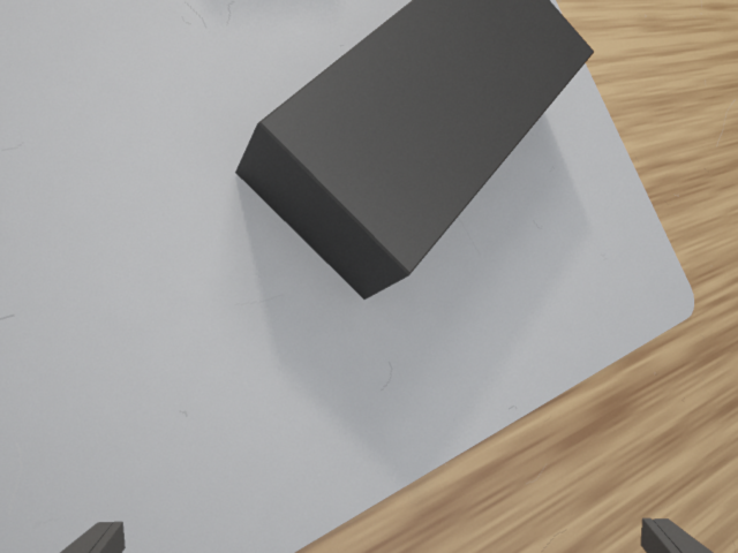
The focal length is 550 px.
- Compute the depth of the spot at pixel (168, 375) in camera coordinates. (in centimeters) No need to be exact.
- Approx. 19 cm.
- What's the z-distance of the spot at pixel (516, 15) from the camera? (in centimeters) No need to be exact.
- Approx. 24 cm.
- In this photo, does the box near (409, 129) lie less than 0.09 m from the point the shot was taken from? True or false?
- False.
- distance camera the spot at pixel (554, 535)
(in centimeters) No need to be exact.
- Approx. 23 cm.
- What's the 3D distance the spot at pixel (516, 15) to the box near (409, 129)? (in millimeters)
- Approx. 88 mm.
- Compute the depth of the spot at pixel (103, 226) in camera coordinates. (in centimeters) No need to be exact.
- Approx. 19 cm.
